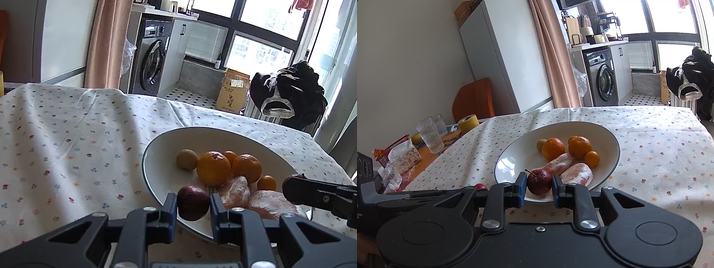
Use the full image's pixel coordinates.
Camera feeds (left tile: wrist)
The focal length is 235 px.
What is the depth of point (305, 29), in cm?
220.7
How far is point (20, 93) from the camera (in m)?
0.349
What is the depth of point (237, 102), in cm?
246.8
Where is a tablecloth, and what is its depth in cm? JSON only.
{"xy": [40, 154], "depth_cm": 23.8}
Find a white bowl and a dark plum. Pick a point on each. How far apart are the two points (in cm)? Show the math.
White bowl: pixel (156, 154), depth ≈ 27.2 cm
Dark plum: pixel (193, 202), depth ≈ 12.8 cm
Difference across the image ≈ 4.8 cm
Depth difference = 27.2 − 12.8 = 14.4 cm
Distance = √(difference across the image² + depth difference²) = √(4.8² + 14.4²) = 15.2 cm
